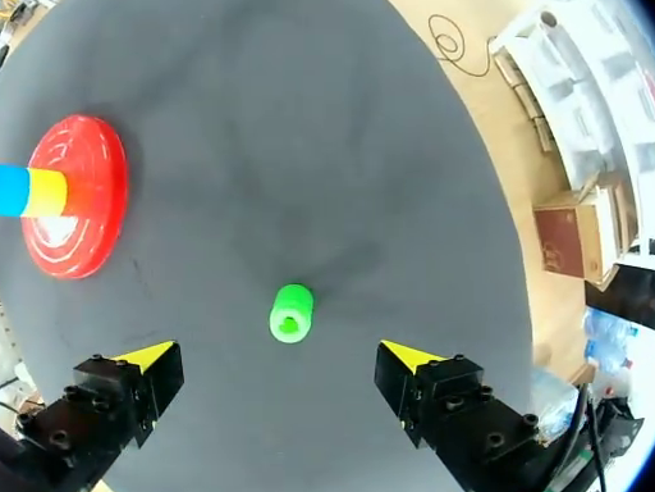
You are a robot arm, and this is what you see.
Would you say the spot at pixel x=467, y=173 sits under 400 millimeters away from the camera? Reply YES or NO. Answer: YES
The spot at pixel x=228, y=105 closer than 400 millimeters to the lens? Reply YES or NO. Answer: YES
Say how far the spot at pixel x=228, y=105 is from the spot at pixel x=390, y=105. I need it in mm. Tell me briefly. Answer: Roughly 133 millimeters in a straight line.
i need the depth for the spot at pixel x=307, y=59
I need it in mm. Tell me briefly. Answer: 191 millimeters or so.
